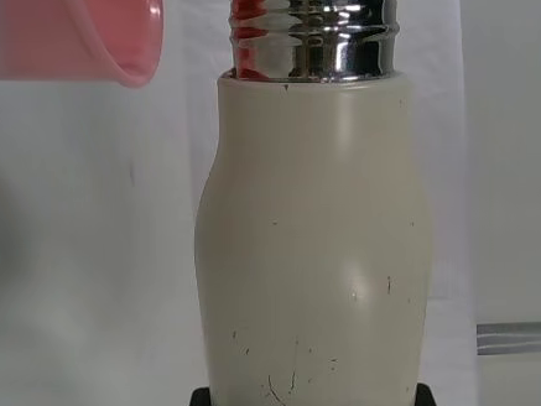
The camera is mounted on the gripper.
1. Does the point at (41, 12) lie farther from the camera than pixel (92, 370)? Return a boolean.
false
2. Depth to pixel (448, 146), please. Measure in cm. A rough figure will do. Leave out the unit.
53
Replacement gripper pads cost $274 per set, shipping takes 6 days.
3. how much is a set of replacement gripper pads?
$274 per set
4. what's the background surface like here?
Plain, whitish surface
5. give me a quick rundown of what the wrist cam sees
A cream bottle with a shiny metal threaded neck fills the middle of the view, with scuffs and dark scratches on its lower body. Part of a pink plastic container shows at the top left. Behind them is a pale, whitish background, with dark gripper tips just visible at the bottom edge.
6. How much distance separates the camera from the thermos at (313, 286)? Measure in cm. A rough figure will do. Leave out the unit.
12
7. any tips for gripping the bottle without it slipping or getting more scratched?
Close soft-padded fingers evenly around the smooth body with moderate force, and avoid dragging anything across the paint.
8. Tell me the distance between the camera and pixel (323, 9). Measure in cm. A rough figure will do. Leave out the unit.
11
